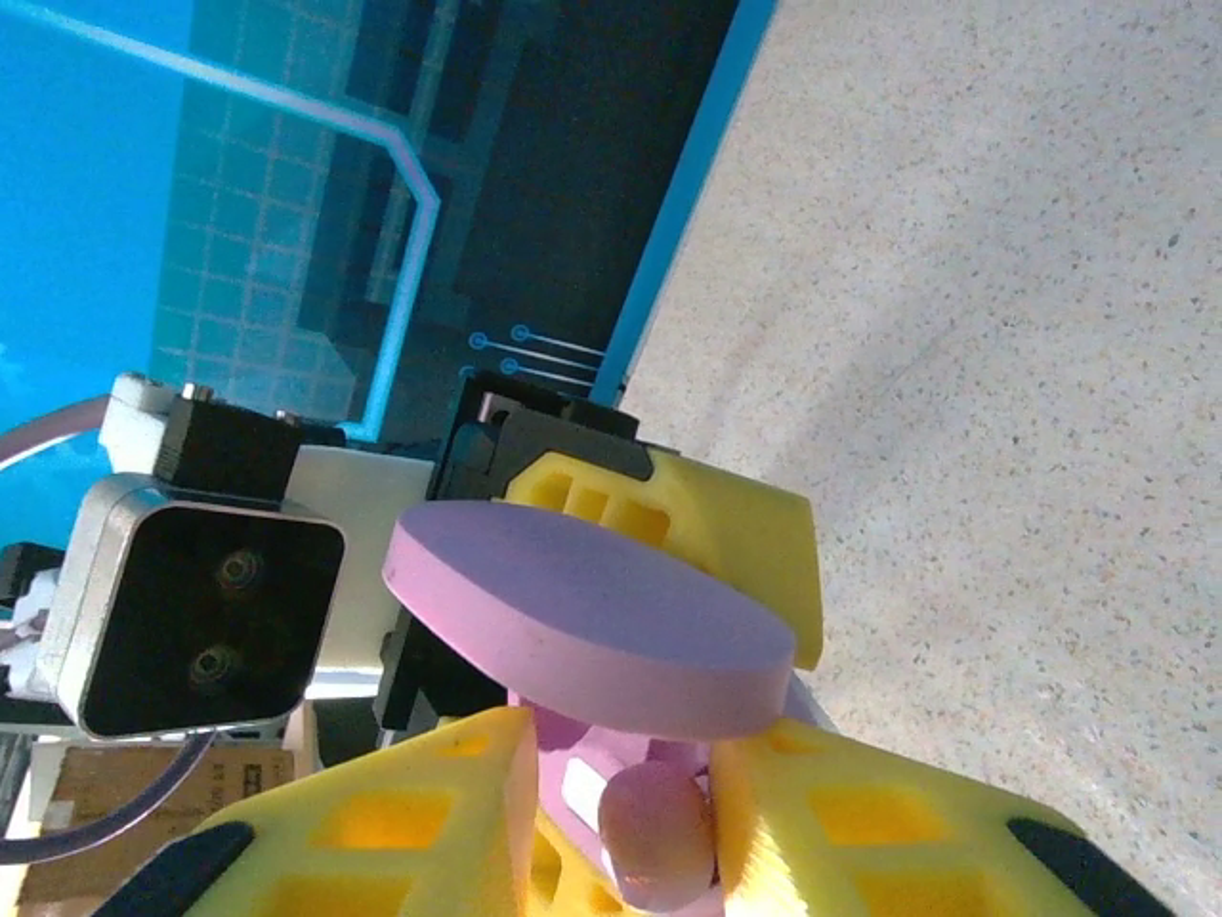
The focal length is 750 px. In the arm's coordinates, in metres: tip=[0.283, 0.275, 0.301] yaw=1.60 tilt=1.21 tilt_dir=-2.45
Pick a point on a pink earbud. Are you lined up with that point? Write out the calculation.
Pink earbud: pixel (659, 849)
Going straight down, the gripper lands at: (647, 743)
Error right in the image ≈ 0.005 m
Error up in the image ≈ -0.012 m
Image right, in the arm's axes = (cos(yaw), sin(yaw)) = (cos(1.60), sin(1.60)) = (-0.029, 1.000)
Image up, in the arm's axes = (-sin(yaw), cos(yaw)) = (-1.000, -0.029)
Move = error right × image right + error up × image up = 0.005 × (-0.029, 1.000) + (-0.012) × (-1.000, -0.029) = (0.012, 0.005) m
Goal = tip + move = (0.283, 0.275) + (0.012, 0.005) = (0.295, 0.280) m
Distance to move = √(0.012² + 0.005²) = 0.013 m
Lined up (within 0.02 m)? 0.013 < 0.02, so yes
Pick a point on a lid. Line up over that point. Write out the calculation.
Lid: pixel (594, 619)
Going straight down, the gripper lands at: (647, 743)
Error right in the image ≈ 0.017 m (measured in the arm's xy plane; from this camera angle, the point appears left of the landing spot)
Error up in the image ≈ 0.011 m
Image right, in the arm's axes = (cos(yaw), sin(yaw)) = (cos(1.60), sin(1.60)) = (-0.029, 1.000)
Image up, in the arm's axes = (-sin(yaw), cos(yaw)) = (-1.000, -0.029)
Move = error right × image right + error up × image up = 0.017 × (-0.029, 1.000) + 0.011 × (-1.000, -0.029) = (-0.011, 0.017) m
Goal = tip + move = (0.283, 0.275) + (-0.011, 0.017) = (0.272, 0.292) m
Distance to move = √((-0.011)² + 0.017²) = 0.02025 m
Already lined up (within 0.02 m)? 0.02025 ≥ 0.02, so no
